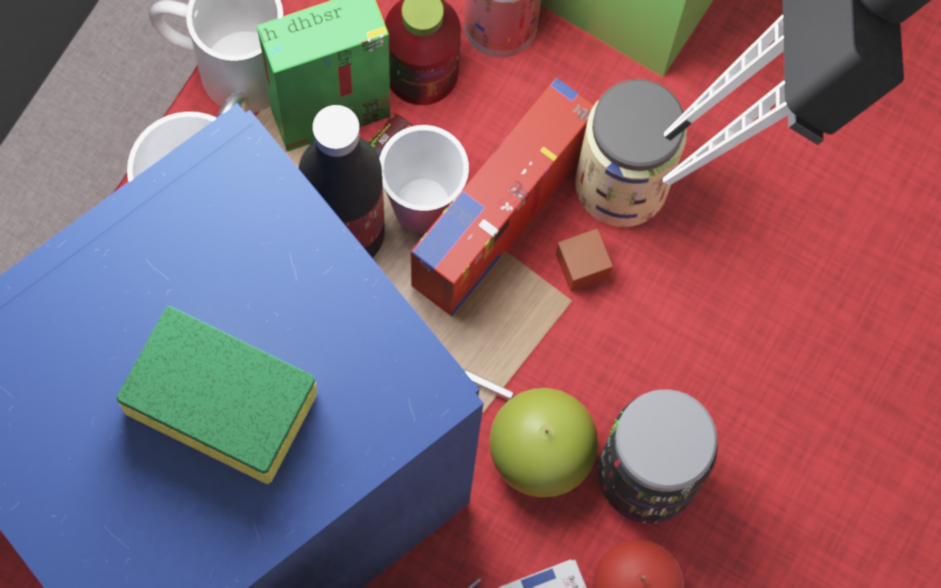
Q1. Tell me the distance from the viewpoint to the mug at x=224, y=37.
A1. 1.7 meters

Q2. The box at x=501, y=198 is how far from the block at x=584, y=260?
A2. 0.1 meters

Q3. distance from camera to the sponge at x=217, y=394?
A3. 1.3 meters

